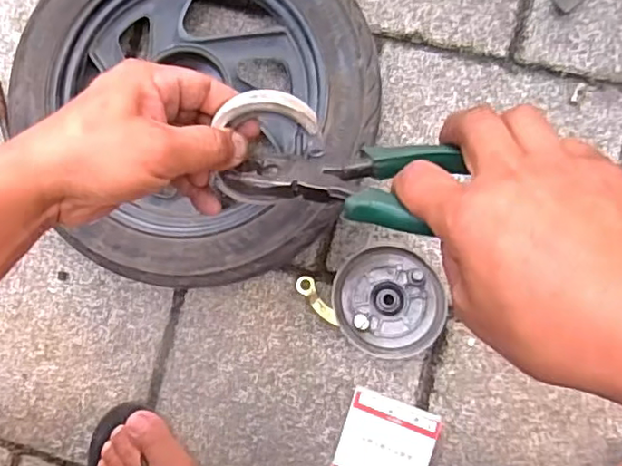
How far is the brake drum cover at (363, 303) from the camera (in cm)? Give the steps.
Endpoints: (298, 293), (446, 293)
Actual size: about 14.0 cm
Apparent size = 446 - 298 = 148 px
Focal length: about 590 px
Depth = focal length * actual size / apparent size = 590 * 14.0 / 148 = 55.8 cm
